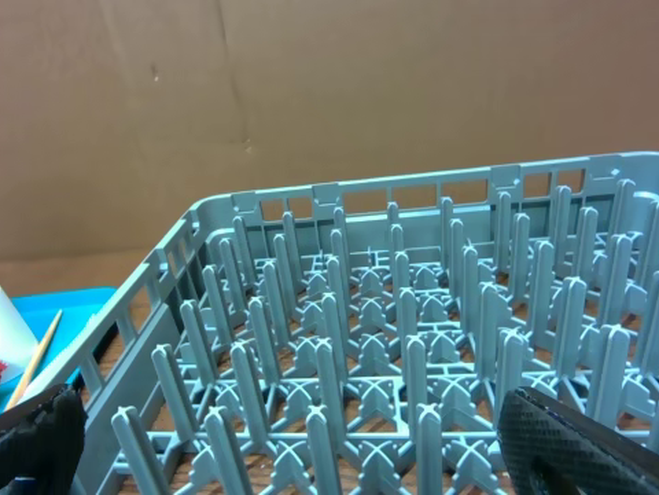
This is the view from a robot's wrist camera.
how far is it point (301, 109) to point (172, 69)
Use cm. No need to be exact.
I get 17 centimetres.
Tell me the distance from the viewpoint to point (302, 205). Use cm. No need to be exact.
Depth: 52 centimetres.
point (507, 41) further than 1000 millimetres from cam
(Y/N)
N
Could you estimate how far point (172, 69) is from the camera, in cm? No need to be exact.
54 centimetres or so.
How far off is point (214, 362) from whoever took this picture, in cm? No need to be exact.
Roughly 39 centimetres from the viewpoint.
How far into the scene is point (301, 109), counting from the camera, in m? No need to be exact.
Around 0.56 metres.
